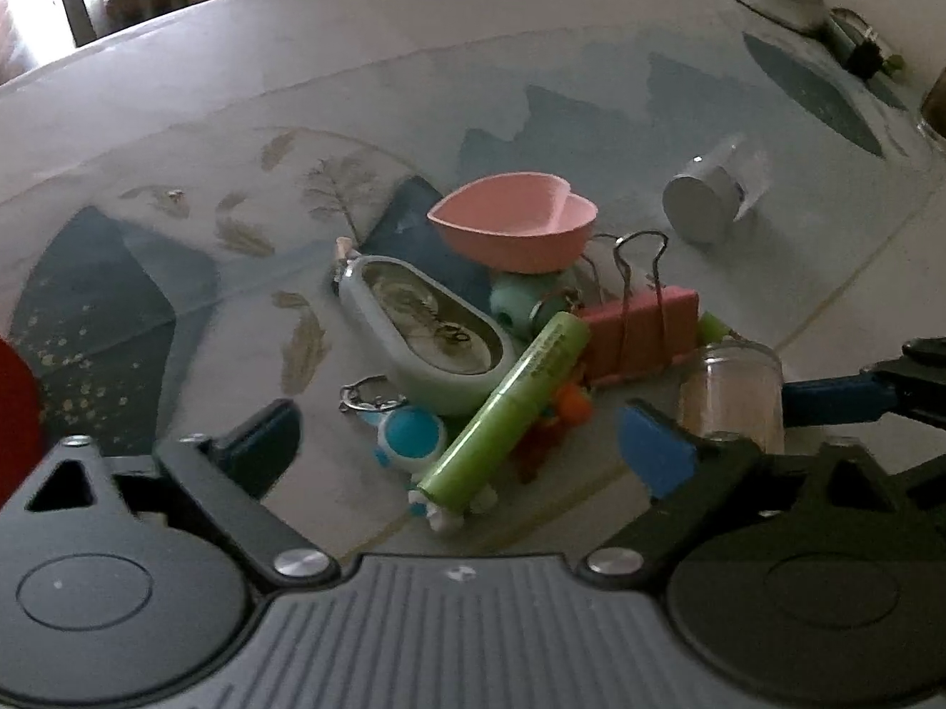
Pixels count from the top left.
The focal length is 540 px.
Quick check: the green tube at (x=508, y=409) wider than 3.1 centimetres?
No.

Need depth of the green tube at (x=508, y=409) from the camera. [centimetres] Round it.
17

